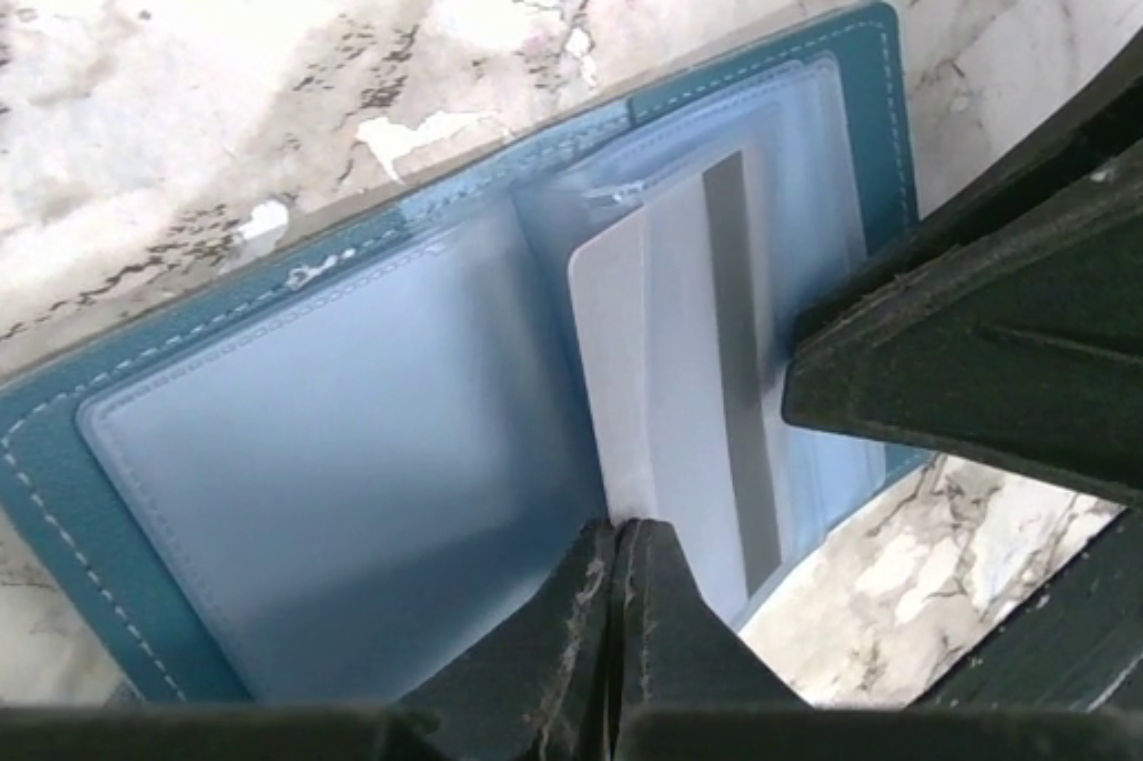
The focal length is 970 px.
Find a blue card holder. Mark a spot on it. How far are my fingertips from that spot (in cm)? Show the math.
Where the fingertips would meet: pixel (628, 541), depth ≈ 14.9 cm
Blue card holder: pixel (302, 473), depth ≈ 12.2 cm
Forward = object depth - fingertip depth = 12.2 - 14.9 = -2.7 cm
Right of the fingertips ≈ -4.0 cm
Down from the fingertips ≈ -1.2 cm
Straight-line distance = sqrt(forward^2 + right^2 + down^2) = sqrt((-2.7)^2 + (-4.0)^2 + (-1.2)^2) = 5.0 cm
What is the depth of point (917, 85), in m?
0.201
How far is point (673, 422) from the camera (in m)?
0.158
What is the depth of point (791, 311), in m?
0.174
